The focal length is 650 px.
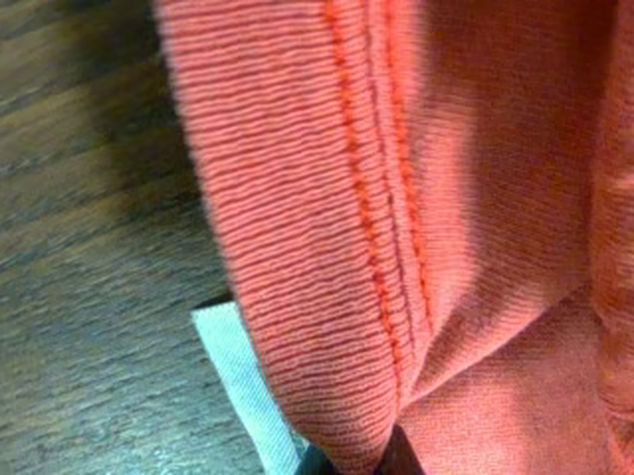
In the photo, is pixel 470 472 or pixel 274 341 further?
pixel 470 472

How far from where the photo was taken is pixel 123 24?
74 mm

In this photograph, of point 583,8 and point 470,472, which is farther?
point 470,472

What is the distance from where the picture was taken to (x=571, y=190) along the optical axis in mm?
77

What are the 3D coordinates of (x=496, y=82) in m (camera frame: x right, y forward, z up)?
(0.021, 0.074, 0.018)

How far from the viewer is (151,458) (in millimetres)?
97

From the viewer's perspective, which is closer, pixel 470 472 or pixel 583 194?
pixel 583 194

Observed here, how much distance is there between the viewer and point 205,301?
87 millimetres

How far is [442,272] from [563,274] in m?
0.02

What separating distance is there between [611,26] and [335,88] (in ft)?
0.10

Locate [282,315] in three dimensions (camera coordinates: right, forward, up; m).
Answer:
(-0.004, 0.077, -0.009)

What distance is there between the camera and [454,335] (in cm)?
8.6

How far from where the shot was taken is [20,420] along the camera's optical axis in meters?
0.09

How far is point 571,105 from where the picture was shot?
73 millimetres

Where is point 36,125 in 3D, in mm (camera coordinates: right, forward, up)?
(-33, 78, 13)

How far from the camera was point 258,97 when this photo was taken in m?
0.07

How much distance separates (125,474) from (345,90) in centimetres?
6.6

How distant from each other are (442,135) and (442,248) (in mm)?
15

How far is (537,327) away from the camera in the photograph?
87 millimetres
